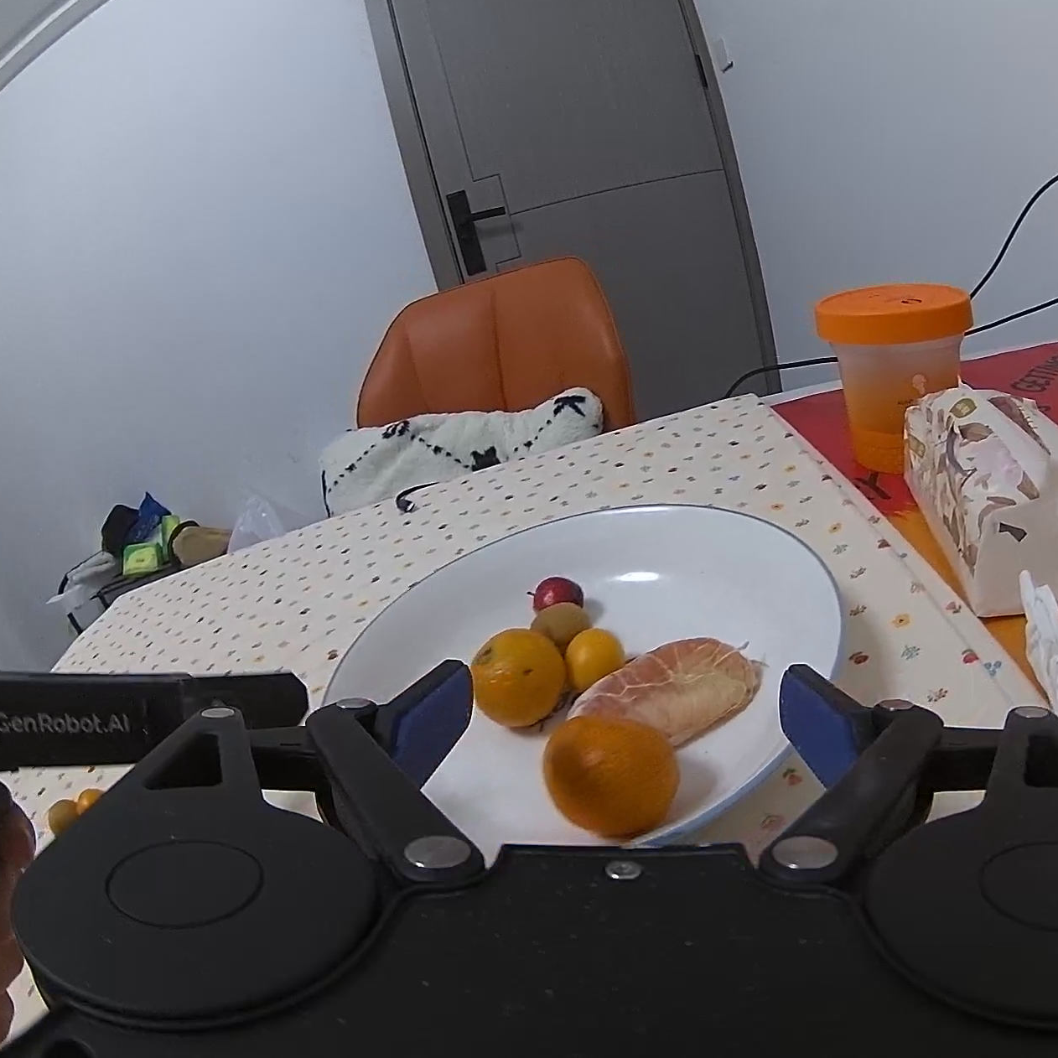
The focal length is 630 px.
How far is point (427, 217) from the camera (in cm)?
147.3
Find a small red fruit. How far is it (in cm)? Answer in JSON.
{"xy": [557, 593], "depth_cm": 28.6}
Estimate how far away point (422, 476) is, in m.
0.865
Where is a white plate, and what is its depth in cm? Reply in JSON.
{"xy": [806, 588], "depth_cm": 23.1}
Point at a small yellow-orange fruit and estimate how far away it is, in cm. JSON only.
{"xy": [593, 659], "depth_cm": 23.9}
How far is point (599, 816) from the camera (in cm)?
16.8
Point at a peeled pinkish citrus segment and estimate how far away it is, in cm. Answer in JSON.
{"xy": [673, 693], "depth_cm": 21.6}
